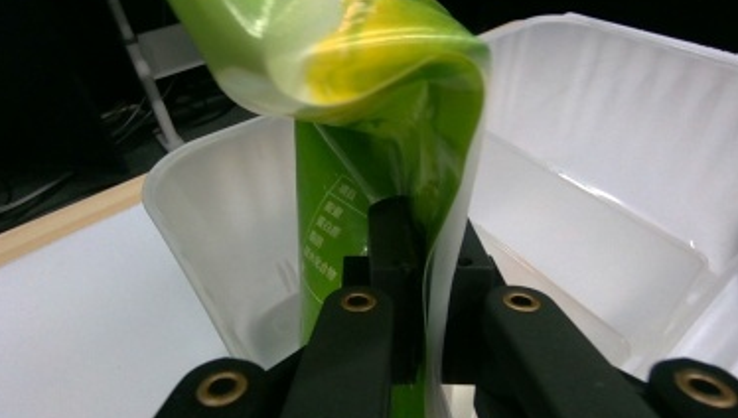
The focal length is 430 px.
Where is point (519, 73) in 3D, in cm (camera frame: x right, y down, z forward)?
(8.8, -7.9, 24.7)

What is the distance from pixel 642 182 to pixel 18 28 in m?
1.254

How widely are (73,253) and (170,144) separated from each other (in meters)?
1.340

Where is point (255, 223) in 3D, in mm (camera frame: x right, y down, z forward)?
(-51, 7, 193)

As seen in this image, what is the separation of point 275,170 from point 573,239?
0.159m

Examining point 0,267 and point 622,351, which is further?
point 0,267

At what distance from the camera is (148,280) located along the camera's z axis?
23.1 centimetres

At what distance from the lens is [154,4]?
1464 millimetres

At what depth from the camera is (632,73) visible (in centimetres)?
21.8

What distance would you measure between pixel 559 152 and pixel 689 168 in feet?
0.238

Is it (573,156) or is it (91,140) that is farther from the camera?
(91,140)

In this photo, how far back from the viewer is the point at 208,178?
6.55 inches

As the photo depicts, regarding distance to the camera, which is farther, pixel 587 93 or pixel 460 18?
pixel 460 18

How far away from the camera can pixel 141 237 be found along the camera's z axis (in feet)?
0.837

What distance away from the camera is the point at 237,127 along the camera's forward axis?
0.546 ft

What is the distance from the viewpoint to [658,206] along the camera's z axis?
0.768 ft

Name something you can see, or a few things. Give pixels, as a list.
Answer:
- green pouch (371, 119)

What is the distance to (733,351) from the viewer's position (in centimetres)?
18.3
